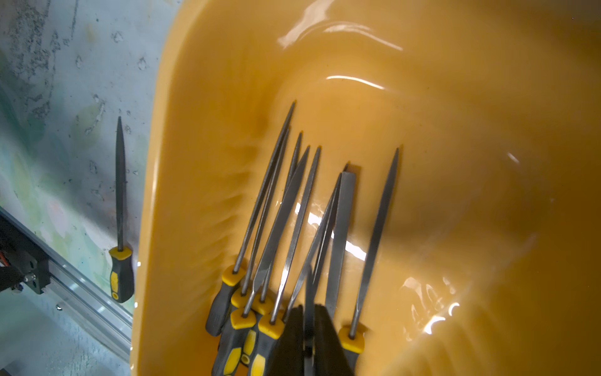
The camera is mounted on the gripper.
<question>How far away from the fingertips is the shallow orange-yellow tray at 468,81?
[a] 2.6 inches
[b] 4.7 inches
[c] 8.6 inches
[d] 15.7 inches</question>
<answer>b</answer>
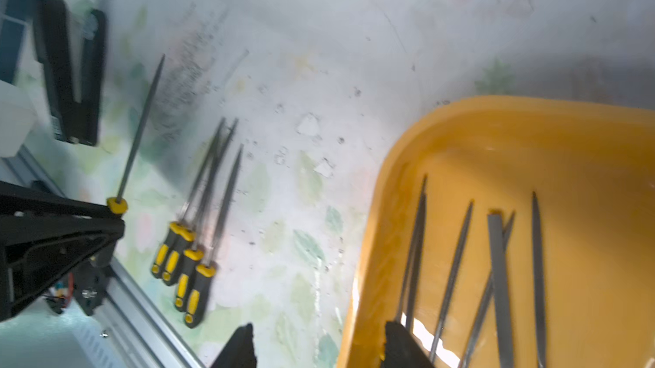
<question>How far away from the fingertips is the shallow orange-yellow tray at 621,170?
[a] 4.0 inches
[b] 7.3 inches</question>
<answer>b</answer>
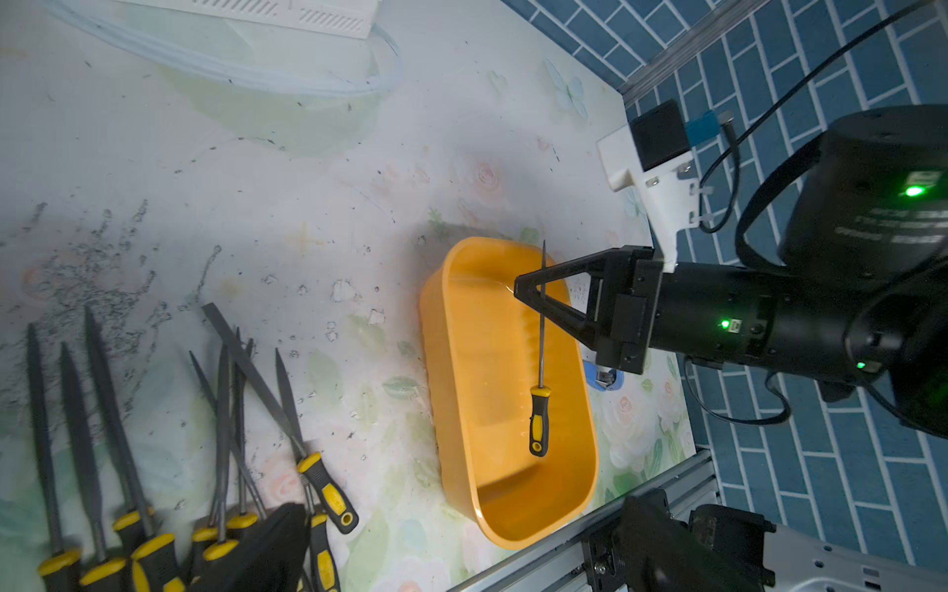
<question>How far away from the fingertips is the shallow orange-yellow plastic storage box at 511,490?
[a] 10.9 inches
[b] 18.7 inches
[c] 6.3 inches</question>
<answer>a</answer>
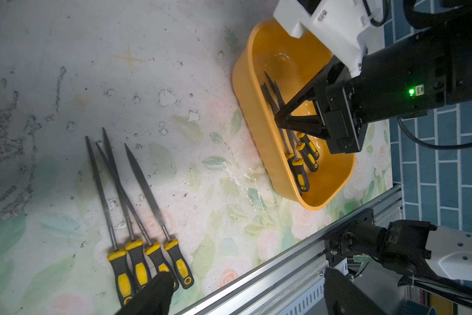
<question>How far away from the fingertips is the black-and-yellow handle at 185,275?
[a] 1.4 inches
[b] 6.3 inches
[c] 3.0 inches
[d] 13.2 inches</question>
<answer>b</answer>
